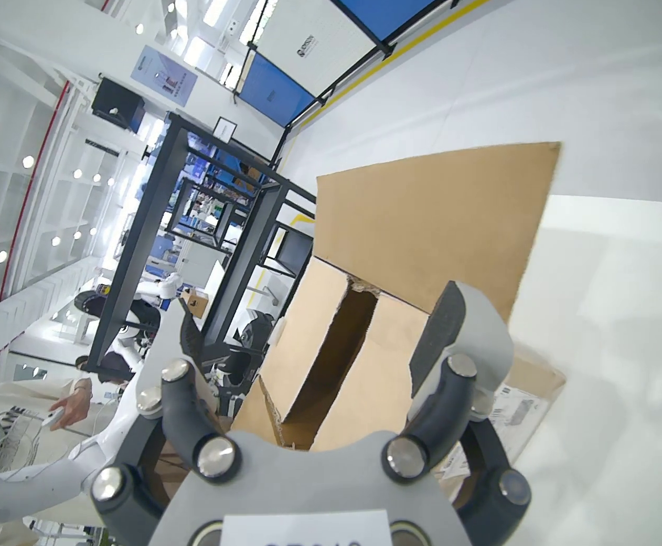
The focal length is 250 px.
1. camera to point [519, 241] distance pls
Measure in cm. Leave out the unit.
15.1
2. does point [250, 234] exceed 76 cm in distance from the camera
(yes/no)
Yes.
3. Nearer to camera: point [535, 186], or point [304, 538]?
point [304, 538]
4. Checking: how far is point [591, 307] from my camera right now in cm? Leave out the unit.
23.9
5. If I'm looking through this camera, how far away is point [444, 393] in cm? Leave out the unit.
6.6
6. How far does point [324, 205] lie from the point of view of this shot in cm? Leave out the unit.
38.6
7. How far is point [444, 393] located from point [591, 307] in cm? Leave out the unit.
28.5
